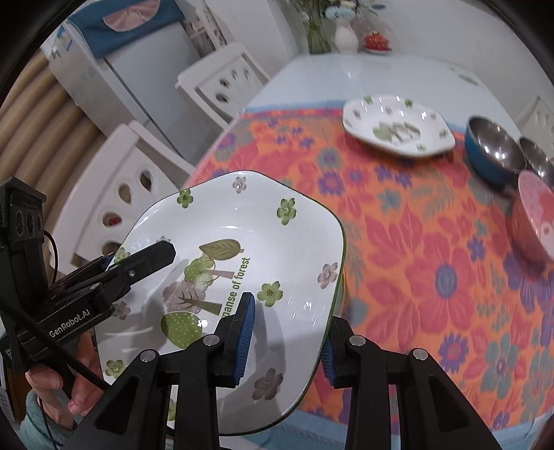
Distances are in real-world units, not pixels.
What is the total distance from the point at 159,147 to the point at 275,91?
1.115 ft

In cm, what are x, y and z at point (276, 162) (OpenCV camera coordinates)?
(-0.3, -12.9, 31.3)

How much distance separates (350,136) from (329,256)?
0.272 meters

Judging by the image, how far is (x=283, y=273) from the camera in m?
0.137

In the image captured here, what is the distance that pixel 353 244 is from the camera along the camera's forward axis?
22.4 cm

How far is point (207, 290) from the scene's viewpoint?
149mm

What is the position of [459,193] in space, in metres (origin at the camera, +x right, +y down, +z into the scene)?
(0.247, -0.072, 0.208)

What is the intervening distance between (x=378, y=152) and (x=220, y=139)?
0.309 meters

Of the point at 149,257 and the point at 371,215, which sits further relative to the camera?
the point at 371,215

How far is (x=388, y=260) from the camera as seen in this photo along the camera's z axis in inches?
8.04

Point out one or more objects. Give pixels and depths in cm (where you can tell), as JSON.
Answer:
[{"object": "orange flowered tablecloth", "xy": [416, 259], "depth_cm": 19.5}, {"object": "blue bowl", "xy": [492, 152]}, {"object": "steel bowl", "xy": [537, 160]}, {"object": "pink bowl", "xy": [535, 224]}]

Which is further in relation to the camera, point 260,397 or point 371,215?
point 371,215

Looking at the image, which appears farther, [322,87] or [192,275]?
[322,87]

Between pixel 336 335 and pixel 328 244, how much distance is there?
5.4cm

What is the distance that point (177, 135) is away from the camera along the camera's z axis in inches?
34.77

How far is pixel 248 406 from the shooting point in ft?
0.287

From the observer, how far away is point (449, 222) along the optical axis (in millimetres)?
198

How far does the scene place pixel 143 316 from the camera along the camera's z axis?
0.466 feet
